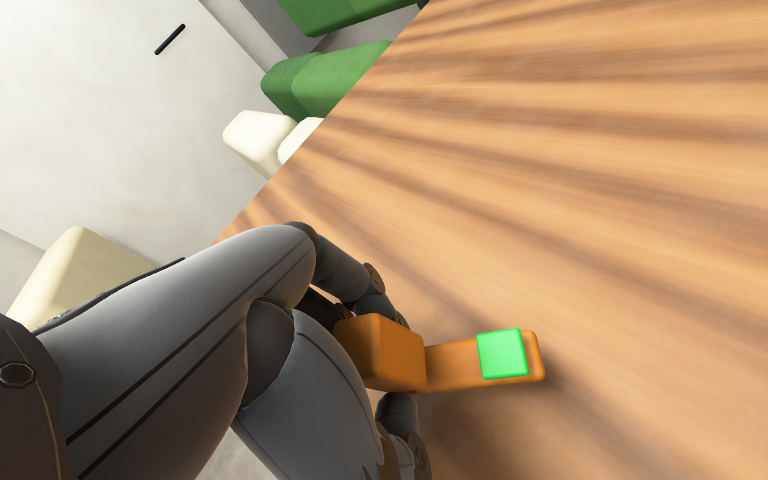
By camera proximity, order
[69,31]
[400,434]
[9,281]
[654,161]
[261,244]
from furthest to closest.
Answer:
1. [9,281]
2. [69,31]
3. [654,161]
4. [400,434]
5. [261,244]

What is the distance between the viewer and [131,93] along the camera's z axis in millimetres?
2150

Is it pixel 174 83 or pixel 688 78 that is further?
pixel 174 83

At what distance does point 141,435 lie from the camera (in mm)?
53

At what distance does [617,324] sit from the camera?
0.507 ft

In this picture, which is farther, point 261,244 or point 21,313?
point 21,313

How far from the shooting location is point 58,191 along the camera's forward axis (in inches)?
83.42

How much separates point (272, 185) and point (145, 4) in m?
2.313

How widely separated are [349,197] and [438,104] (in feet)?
0.407

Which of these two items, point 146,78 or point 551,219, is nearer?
point 551,219

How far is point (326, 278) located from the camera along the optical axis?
0.483 ft

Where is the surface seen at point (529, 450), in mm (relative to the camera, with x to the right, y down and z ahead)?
(58, 84, 147)

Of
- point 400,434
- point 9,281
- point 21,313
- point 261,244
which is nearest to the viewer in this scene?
point 261,244

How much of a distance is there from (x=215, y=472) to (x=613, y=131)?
1.684 metres

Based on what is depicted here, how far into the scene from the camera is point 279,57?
258.0 centimetres

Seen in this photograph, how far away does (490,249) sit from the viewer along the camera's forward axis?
0.217m

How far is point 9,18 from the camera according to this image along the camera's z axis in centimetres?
181.8

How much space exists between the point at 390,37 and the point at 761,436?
329.4 centimetres

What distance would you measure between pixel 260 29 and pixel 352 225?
2.679 meters

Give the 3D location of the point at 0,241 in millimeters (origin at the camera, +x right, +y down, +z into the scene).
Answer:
(-2206, 9, 2129)

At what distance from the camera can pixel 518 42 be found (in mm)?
335

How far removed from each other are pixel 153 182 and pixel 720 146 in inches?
107.37

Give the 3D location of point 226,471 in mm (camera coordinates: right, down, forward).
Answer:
(-577, 849, 1357)
